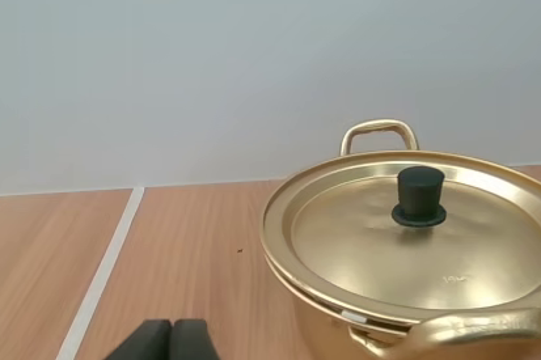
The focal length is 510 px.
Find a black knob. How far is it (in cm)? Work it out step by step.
Pixel: (419, 197)
Edges: (419, 165), (419, 227)
Size in pixels = 227 - 165 = 62 px
True size ~ 3.3 cm
Distance = focal length * true size / size in pixels = 510 * 3.3 / 62 = 27.1 cm
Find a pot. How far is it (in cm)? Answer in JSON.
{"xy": [410, 359], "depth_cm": 21.4}
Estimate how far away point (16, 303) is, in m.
0.377
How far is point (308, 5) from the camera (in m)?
0.409
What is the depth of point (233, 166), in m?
0.492
